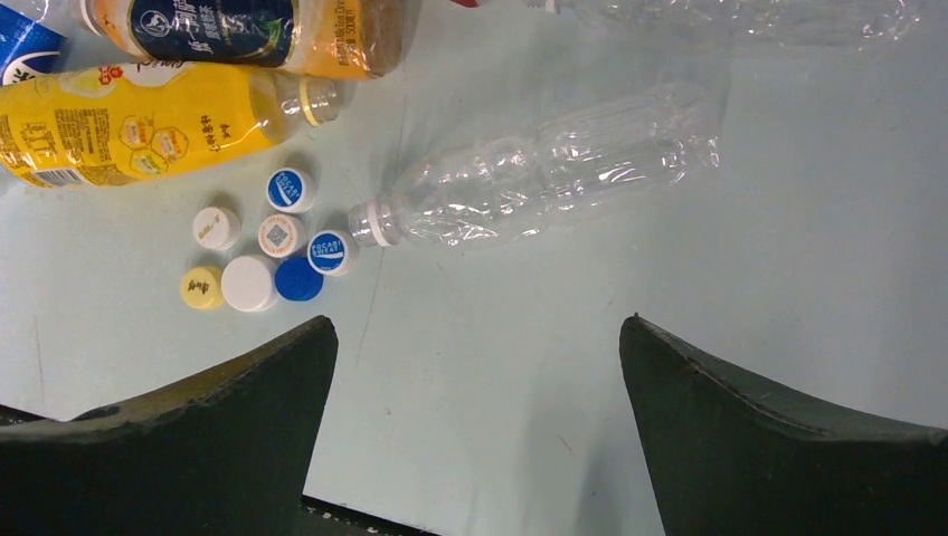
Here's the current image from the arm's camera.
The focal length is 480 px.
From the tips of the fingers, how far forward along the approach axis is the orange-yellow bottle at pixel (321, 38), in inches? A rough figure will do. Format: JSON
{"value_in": 8}

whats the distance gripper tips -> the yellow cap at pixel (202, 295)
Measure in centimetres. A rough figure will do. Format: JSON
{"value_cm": 26}

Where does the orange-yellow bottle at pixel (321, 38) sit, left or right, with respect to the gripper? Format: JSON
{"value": "left"}

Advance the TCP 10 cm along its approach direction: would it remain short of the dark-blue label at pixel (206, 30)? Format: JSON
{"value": true}

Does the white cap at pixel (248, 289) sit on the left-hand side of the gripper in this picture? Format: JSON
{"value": true}

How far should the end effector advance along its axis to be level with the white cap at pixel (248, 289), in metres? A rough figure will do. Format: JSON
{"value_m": 0.12}

